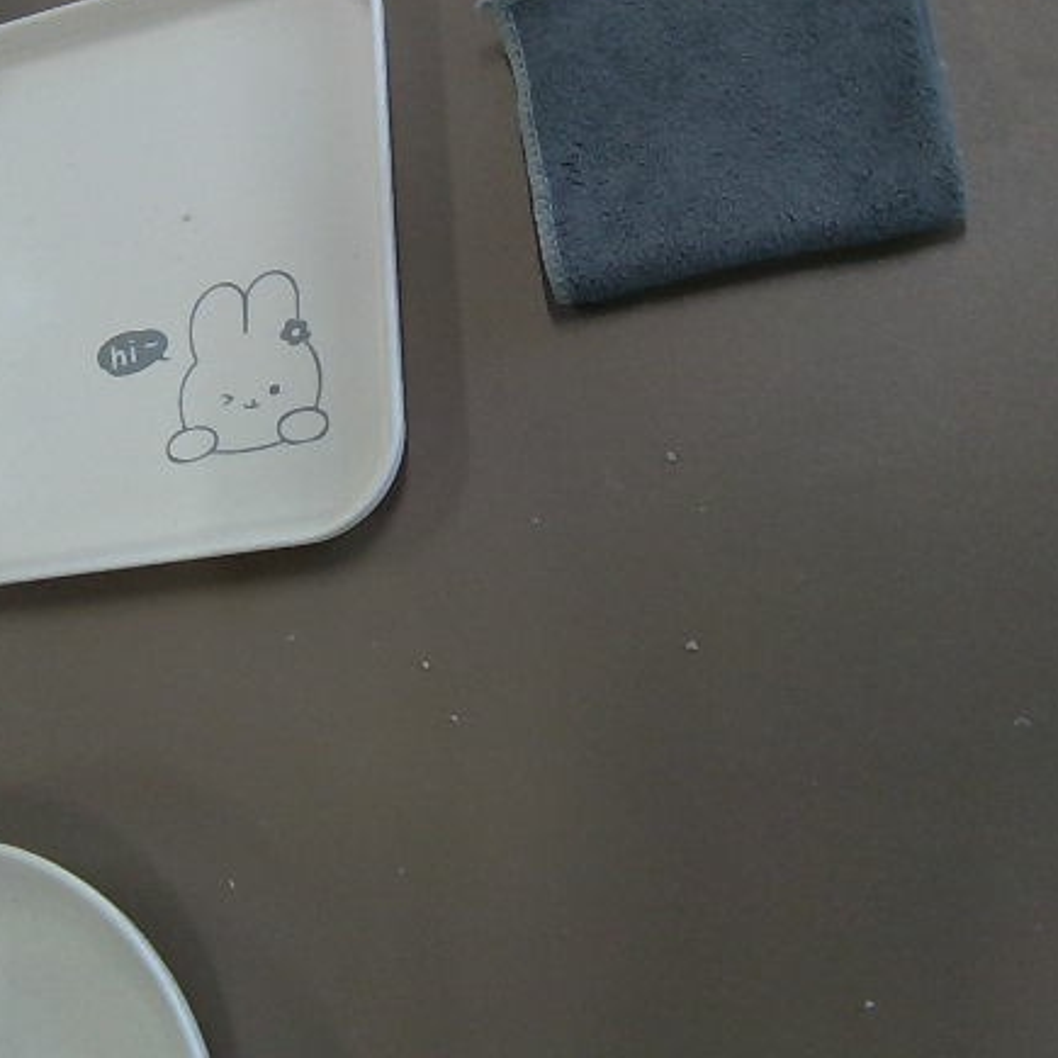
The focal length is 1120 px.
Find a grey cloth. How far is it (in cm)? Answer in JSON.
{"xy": [728, 71], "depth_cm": 34.5}
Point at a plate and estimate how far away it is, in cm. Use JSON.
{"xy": [54, 268], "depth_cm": 41.7}
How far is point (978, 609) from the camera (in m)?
0.297
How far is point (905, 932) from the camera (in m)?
0.284
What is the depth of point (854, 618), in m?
0.306
